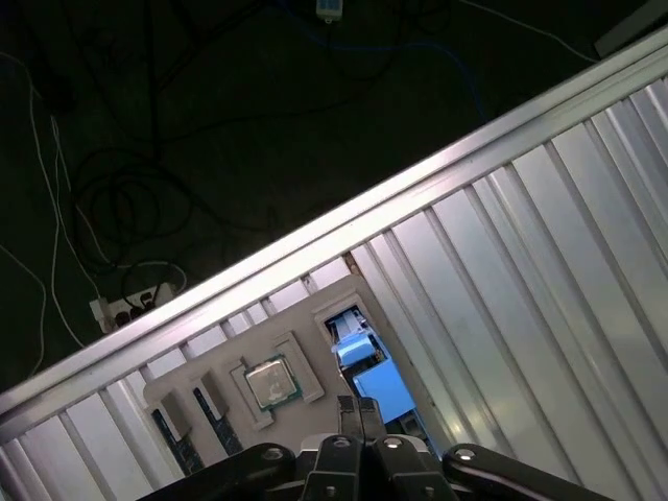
(1) Is the grey fixture at <303, 351> more in the foreground than the disk at <378, 388>?
Solution: Nope
(2) Which of the spot at pixel <92, 132> and the spot at pixel <593, 466> is at the greater distance from the camera?
Solution: The spot at pixel <92, 132>
(3) How far is the disk at <378, 388> located from the grey fixture at <303, 351>? Roughly is fine.
Solution: 16 cm
(4) Which has more distance from the camera: the spot at pixel <578, 50> or the spot at pixel <627, 426>?
Solution: The spot at pixel <578, 50>
(5) I'd like the distance from the camera to the spot at pixel <516, 257>. Roughly is fine.
Solution: 35 cm
(6) how much deeper in the frame is the spot at pixel <487, 109> than the spot at pixel <648, 316>
Roughly is fine.
Solution: 83 cm
